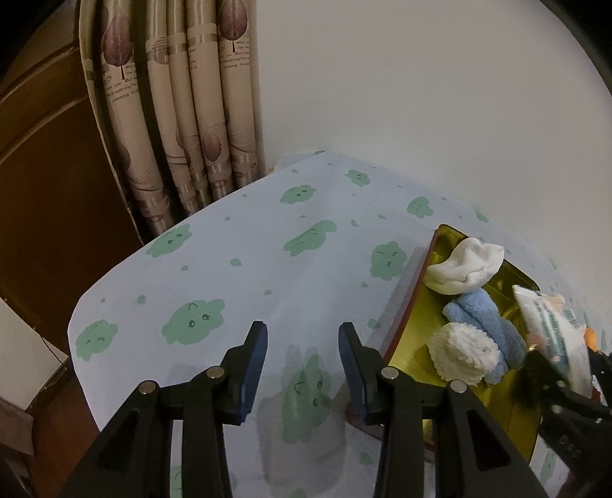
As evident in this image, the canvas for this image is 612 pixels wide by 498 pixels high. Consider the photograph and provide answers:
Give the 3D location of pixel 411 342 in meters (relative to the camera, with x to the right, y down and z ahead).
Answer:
(0.104, 0.074, 0.198)

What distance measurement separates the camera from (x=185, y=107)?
0.433m

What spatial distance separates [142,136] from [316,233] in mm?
470

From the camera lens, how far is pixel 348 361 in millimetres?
95

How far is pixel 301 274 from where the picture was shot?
24.7cm

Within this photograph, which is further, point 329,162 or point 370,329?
point 329,162

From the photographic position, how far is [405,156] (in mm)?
403

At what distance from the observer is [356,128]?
1.425 ft

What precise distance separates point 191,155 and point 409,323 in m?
0.616

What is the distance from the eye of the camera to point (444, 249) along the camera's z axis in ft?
0.860

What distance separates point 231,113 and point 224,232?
444mm

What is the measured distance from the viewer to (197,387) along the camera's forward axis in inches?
2.57

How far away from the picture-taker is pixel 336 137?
481 millimetres

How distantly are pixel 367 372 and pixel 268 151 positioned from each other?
691 millimetres

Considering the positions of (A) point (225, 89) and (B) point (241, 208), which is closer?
(B) point (241, 208)

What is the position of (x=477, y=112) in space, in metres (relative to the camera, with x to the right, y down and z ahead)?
(0.299, -0.258, 0.251)

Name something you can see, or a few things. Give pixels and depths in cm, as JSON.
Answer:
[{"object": "beige curtain", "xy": [183, 107], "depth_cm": 43.0}, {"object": "table", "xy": [267, 245], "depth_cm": 27.6}, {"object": "rolled blue towel", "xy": [482, 321], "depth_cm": 17.7}]

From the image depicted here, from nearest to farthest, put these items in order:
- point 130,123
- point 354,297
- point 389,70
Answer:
point 354,297 < point 389,70 < point 130,123
